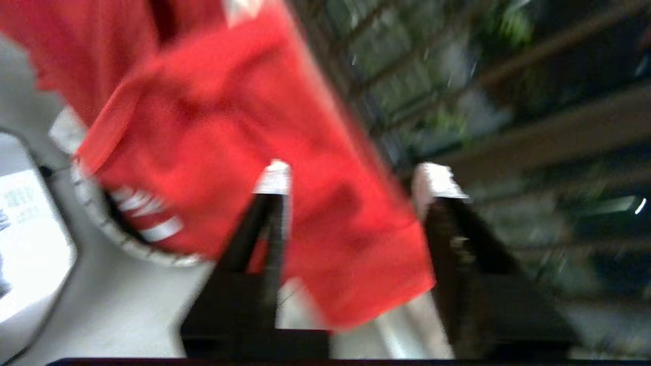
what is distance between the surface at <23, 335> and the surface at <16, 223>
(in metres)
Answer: That's roughly 0.187 m.
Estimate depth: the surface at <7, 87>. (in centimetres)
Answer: Depth: 78.8 cm.
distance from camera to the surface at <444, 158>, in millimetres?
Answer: 800 mm from the camera.
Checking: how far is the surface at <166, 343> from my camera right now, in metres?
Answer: Estimated at 0.773 m.
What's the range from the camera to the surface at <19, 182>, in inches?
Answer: 22.9 in from the camera.
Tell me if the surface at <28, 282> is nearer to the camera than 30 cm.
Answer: no
